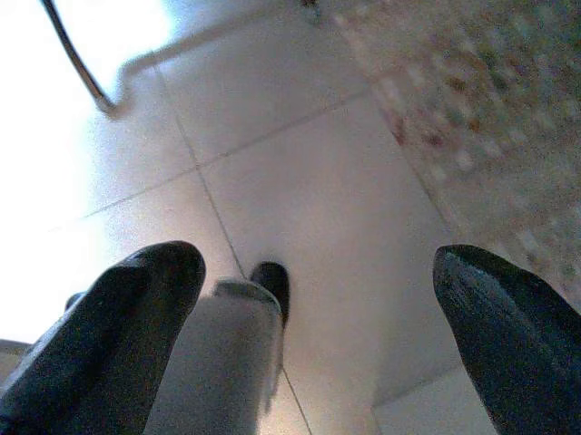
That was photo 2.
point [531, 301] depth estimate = 6.8 centimeters
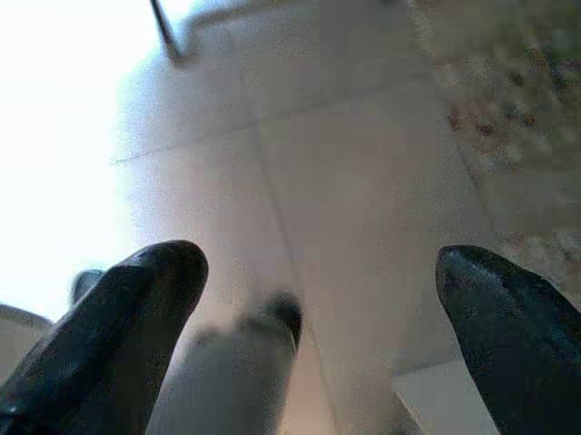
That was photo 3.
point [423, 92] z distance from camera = 67.6 centimeters
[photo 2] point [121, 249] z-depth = 64.1 centimeters
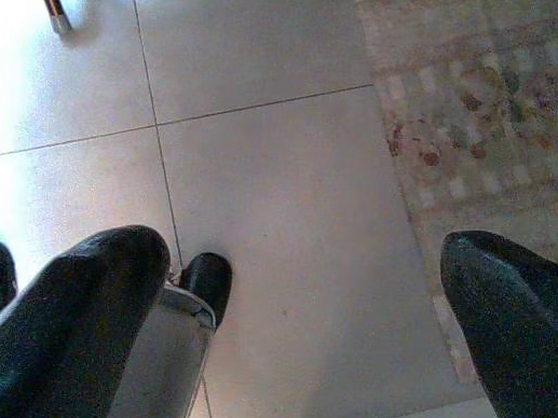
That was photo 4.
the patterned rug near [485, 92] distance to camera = 69.3 centimeters
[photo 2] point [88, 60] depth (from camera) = 68.7 centimeters
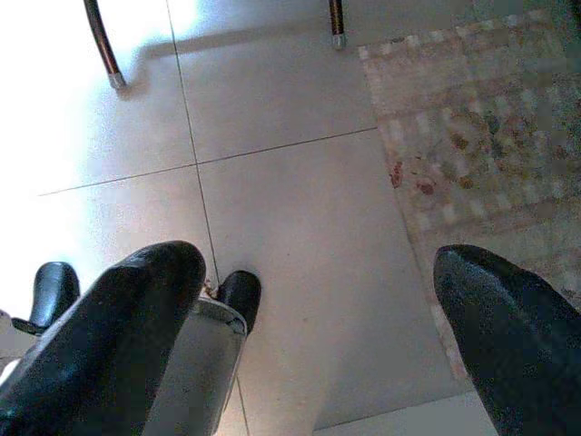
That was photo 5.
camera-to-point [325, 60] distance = 69.8 centimeters
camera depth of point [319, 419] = 62.1 centimeters
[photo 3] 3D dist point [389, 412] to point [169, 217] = 50.3 centimeters
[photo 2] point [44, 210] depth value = 65.7 centimeters
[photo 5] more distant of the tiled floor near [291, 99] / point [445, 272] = The tiled floor near [291, 99]
